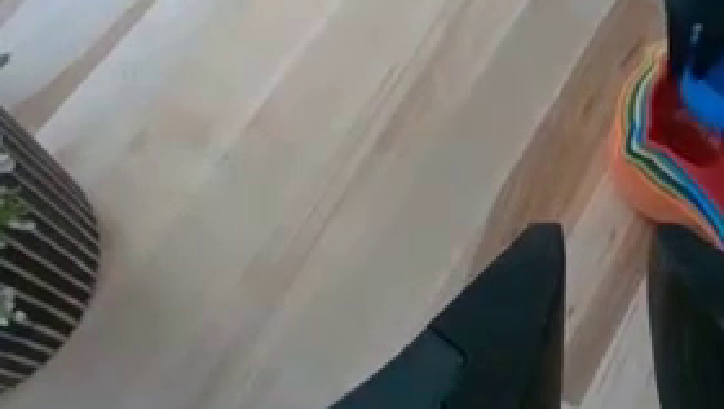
Question: Find how much deeper the surface at (190, 332) is than the surface at (16, 278) in this image.
Answer: 2.6 inches

